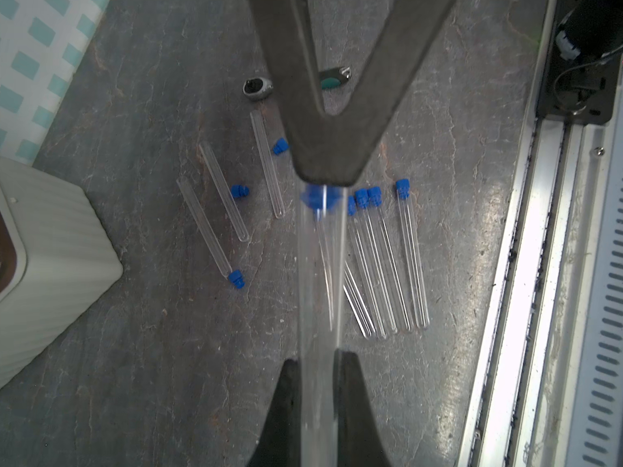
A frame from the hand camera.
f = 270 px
<question>What depth would a depth sensor at the camera report for the spot at 443,90?</question>
<answer>The distance between the lens and the spot at 443,90 is 0.340 m.</answer>
<question>Which is farther out, the spot at 175,73 or the spot at 225,415?</question>
<answer>Of the spot at 175,73 and the spot at 225,415, the more distant from the viewpoint is the spot at 175,73.</answer>
<question>How far off is the spot at 175,73 from the spot at 225,415?</question>
<answer>Straight-line distance, the spot at 225,415 to the spot at 175,73: 0.468 m.</answer>
<question>Quick one: the spot at 471,225 nearer the lens than the spot at 178,297? Return a boolean.</question>
<answer>True</answer>
<question>From the camera, how far is the spot at 584,56?</question>
<answer>The spot at 584,56 lies at roughly 0.298 m from the camera.</answer>
<question>Depth to the spot at 466,145, please.</question>
<answer>Relative to the camera, the spot at 466,145 sits at a depth of 0.324 m.</answer>
